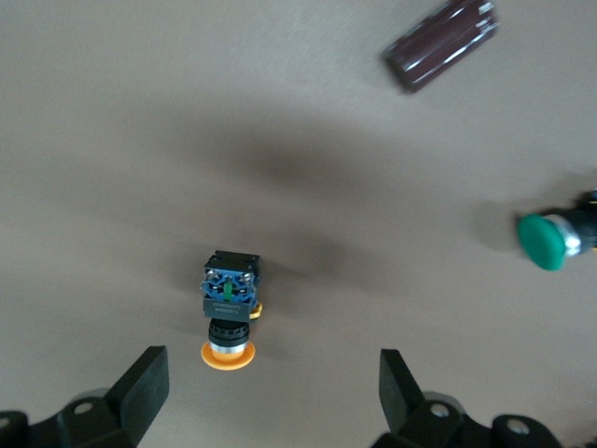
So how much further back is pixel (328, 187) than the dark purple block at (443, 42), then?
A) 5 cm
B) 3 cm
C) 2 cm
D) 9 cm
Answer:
A
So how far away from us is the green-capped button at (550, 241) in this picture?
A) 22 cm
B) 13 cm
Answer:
A
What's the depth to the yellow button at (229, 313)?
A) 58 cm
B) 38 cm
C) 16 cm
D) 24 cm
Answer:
D
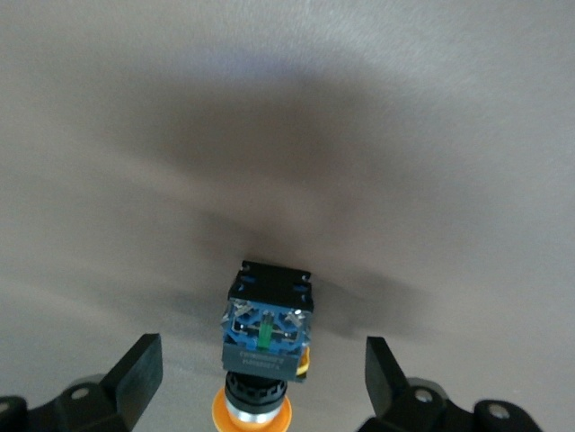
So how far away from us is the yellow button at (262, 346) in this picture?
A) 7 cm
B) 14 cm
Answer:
B
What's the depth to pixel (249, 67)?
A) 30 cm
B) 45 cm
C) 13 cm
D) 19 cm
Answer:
C
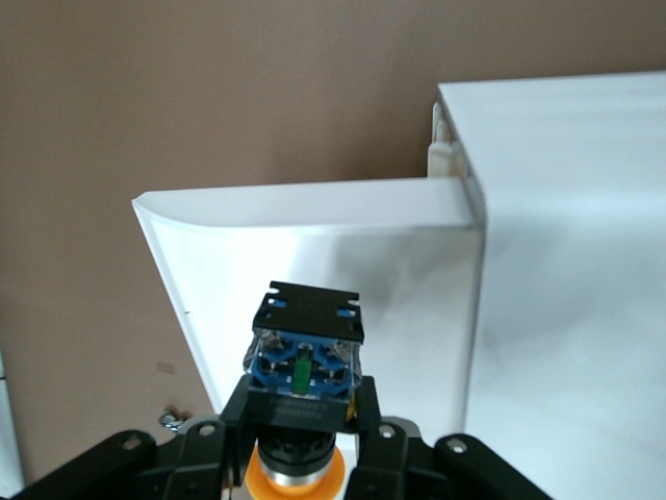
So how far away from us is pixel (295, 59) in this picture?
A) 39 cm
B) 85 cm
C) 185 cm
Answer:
A
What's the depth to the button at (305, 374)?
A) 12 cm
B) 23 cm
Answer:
A
